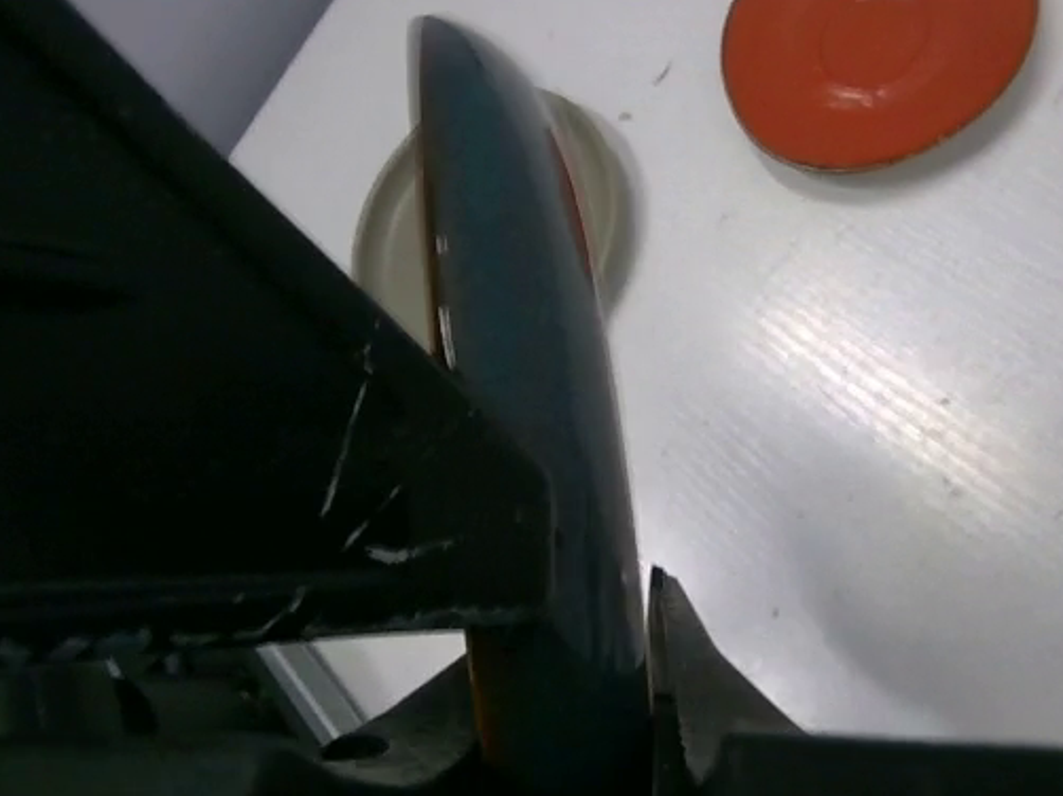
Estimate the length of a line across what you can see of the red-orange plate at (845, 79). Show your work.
Real size ≈ 10.8 cm
Edges: (725, 78), (1011, 78)
Size in pixels = 1011 − 725 = 286 px
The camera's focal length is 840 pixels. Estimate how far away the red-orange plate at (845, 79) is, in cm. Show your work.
Distance from the camera = focal length × real size / size in pixels = 840 × 10.8 / 286 = 31.7 cm
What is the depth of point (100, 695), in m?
0.31
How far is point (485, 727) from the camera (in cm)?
7.6
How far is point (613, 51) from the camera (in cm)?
38.3
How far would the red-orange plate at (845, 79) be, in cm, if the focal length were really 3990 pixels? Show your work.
Distance from the camera = focal length × real size / size in pixels = 3990 × 10.8 / 286 = 150.7 cm
